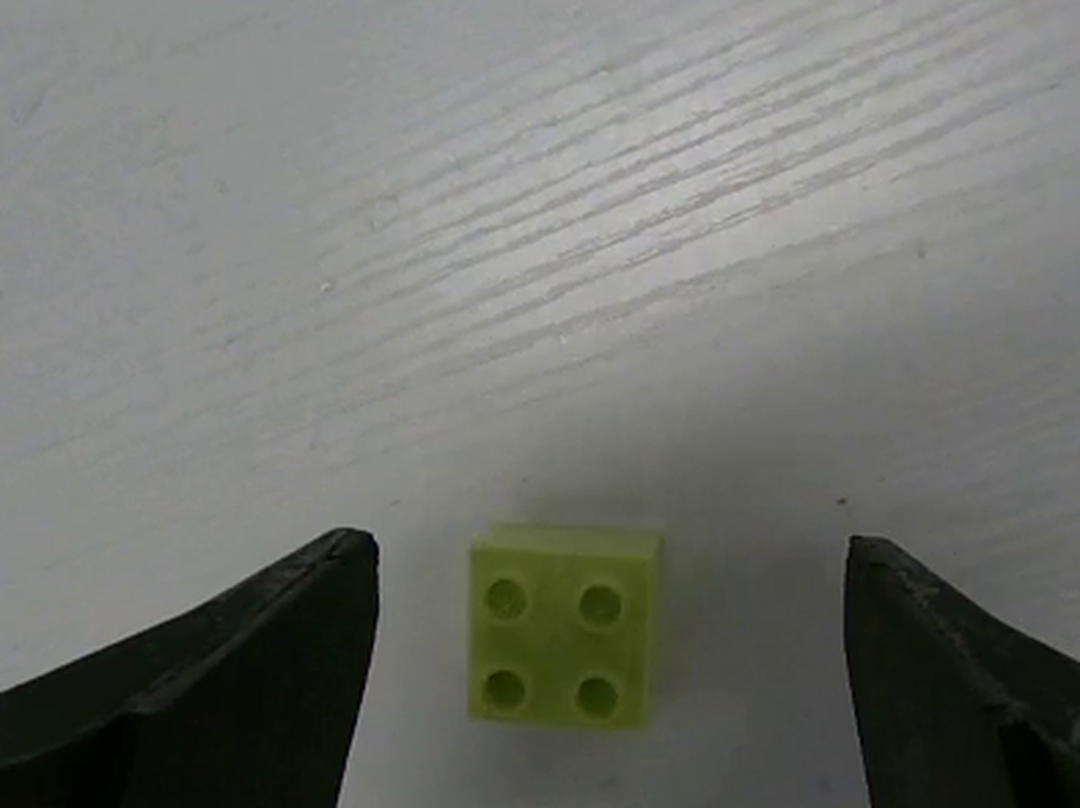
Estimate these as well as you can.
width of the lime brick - 3.2 centimeters
